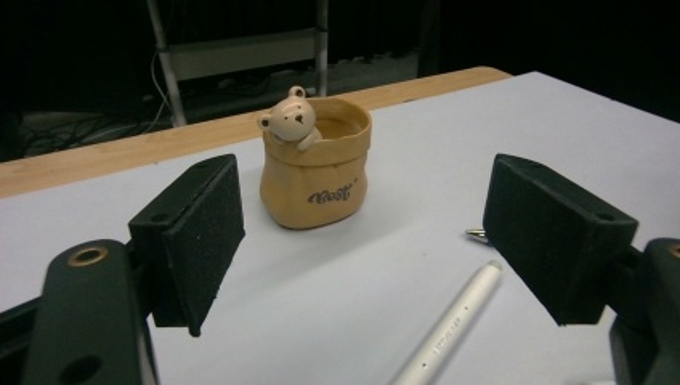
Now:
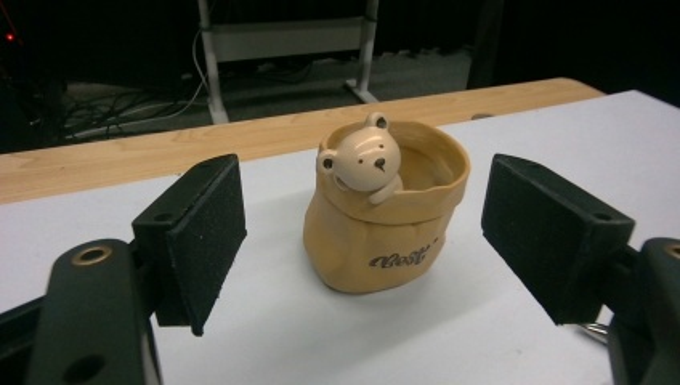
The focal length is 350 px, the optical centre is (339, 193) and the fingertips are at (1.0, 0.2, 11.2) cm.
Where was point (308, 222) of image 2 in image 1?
[262, 180]
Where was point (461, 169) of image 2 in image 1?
[366, 124]
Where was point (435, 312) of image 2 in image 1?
[364, 235]
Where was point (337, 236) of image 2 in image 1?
[282, 182]
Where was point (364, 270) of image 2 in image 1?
[305, 206]
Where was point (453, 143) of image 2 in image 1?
[361, 109]
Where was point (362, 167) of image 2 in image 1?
[287, 122]
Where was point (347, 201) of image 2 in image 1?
[283, 151]
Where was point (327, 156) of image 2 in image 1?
[264, 118]
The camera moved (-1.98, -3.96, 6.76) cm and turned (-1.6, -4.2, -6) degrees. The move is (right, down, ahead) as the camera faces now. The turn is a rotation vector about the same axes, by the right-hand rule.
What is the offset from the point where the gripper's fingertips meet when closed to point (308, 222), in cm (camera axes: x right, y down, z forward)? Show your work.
Match in image 1: (262, 180)
Lens distortion: small
Corrected for the turn = (262, 180) rotated by (1.6, 4.2, 6) degrees = (291, 164)
Parallax in y = 164 - 222 = -58 px
Pixels from centre = 164 - 193 = -29 px
Depth = (focal length · move down - pixels from centre · move ahead) / parallax = (350 · (-3.96) - (-29) · 6.76) / (-58) = (-1386 - (-196.04)) / (-58) = -1189.96 / (-58) = 20.5 cm
Right of the camera = (x - centre x) · depth / focal length = (308 - 339) · 20.5 / 350 = -1.8 cm
Down from the camera = (y - centre y) · depth / focal length = (222 - 193) · 20.5 / 350 = 1.7 cm
From the fingertips = (right, down, depth) - fingertips = (-1.8, 1.7, 20.5) - (1.0, 0.2, 11.2) = (-2.8, 1.5, 9.3) cm
Between the fingers? no
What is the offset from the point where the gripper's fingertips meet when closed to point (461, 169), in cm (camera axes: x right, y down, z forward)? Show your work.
Match in image 1: (366, 124)
Lens distortion: small
Corrected for the turn = (366, 124) rotated by (1.6, 4.2, 6) degrees = (400, 118)
Parallax in x = 400 - 461 = -61 px
Pixels from centre = 400 - 339 = 61 px
Depth = (focal length · move right - pixels from centre · move ahead) / parallax = (350 · (-1.98) - 61 · 6.76) / (-61) = (-693 - 412.36) / (-61) = -1105.36 / (-61) = 18.1 cm
Right of the camera = (x - centre x) · depth / focal length = (461 - 339) · 18.1 / 350 = 6.3 cm
Down from the camera = (y - centre y) · depth / focal length = (169 - 193) · 18.1 / 350 = -1.2 cm
From the fingertips = (right, down, depth) - fingertips = (6.3, -1.2, 18.1) - (1.0, 0.2, 11.2) = (5.3, -1.4, 6.9) cm
Between the fingers? no
